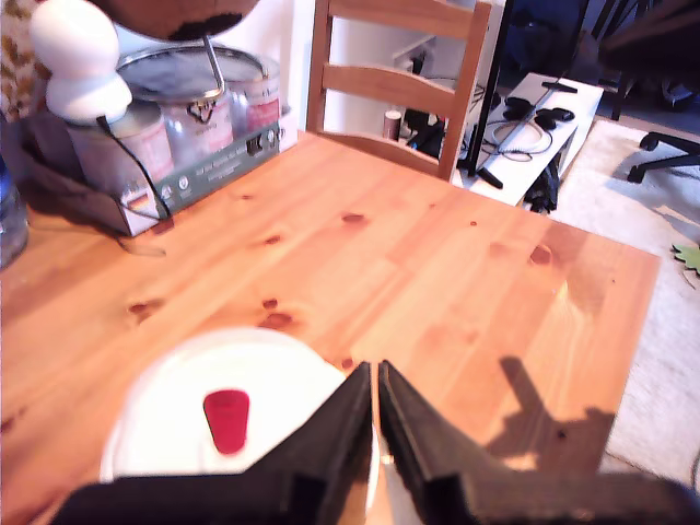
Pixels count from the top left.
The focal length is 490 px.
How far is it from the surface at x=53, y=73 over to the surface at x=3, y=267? 21.0 centimetres
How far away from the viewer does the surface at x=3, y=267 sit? 52.9 centimetres
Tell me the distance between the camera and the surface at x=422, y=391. 44.2 centimetres
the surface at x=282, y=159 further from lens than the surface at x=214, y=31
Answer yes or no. Yes
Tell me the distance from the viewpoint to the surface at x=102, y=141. 52.4 centimetres
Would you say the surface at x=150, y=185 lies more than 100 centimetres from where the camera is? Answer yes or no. No
